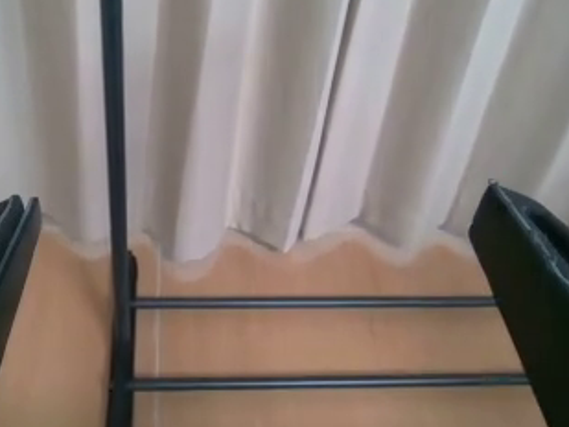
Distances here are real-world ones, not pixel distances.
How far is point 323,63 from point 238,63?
132 mm

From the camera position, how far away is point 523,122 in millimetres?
1119

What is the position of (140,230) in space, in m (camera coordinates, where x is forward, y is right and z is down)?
(1.155, -0.284, 0.035)

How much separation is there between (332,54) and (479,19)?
0.23 m

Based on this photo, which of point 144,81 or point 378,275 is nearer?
point 144,81

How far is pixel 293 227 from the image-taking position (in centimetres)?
113.2

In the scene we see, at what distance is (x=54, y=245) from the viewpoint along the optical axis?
113.2 cm

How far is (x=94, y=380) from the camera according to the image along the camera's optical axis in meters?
0.92

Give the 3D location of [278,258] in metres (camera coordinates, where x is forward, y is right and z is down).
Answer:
(1.195, -0.015, 0.090)

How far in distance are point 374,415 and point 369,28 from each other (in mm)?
593

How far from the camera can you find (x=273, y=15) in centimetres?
91.9

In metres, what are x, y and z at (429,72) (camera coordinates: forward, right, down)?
(1.016, 0.230, -0.227)

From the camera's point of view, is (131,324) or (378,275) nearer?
(131,324)

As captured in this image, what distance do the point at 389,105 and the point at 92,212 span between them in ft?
1.84

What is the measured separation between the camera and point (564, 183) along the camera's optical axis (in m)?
1.27

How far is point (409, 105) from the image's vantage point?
1.06 m

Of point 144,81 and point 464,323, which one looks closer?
point 144,81

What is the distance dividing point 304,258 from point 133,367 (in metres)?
0.42

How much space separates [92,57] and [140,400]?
53.3 cm

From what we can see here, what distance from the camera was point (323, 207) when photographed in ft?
3.74

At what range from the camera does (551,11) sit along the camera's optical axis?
1.00 metres
